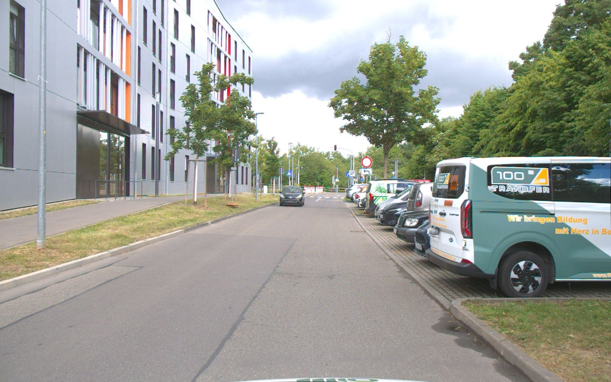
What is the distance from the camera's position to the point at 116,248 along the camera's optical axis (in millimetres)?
10965

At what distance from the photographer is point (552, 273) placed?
7.19m

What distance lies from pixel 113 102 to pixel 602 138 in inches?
956

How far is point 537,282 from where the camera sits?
713 centimetres

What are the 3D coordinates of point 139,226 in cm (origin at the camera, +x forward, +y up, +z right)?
(1429, -103, -476)

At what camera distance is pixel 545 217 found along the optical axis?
711cm

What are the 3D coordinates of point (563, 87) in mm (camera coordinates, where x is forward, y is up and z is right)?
(23453, 4366, 11539)

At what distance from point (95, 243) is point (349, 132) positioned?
19.3m

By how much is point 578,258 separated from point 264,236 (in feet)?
32.5

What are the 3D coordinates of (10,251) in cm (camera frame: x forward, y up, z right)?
(921, -109, -538)

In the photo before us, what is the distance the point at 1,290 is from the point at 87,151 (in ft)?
57.5

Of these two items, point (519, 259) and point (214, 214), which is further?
point (214, 214)

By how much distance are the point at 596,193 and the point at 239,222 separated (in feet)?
47.3

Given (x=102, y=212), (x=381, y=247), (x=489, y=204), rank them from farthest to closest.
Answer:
(x=102, y=212) → (x=381, y=247) → (x=489, y=204)

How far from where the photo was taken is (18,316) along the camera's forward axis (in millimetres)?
5837

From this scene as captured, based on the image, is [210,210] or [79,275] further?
[210,210]

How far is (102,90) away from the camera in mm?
24952

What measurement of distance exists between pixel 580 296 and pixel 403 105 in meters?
20.1

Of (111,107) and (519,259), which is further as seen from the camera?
(111,107)

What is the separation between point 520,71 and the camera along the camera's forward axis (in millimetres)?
34153

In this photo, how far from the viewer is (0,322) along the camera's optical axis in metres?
5.55

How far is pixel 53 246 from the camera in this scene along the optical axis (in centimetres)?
999

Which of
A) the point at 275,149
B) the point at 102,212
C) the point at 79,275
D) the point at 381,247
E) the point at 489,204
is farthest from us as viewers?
the point at 275,149
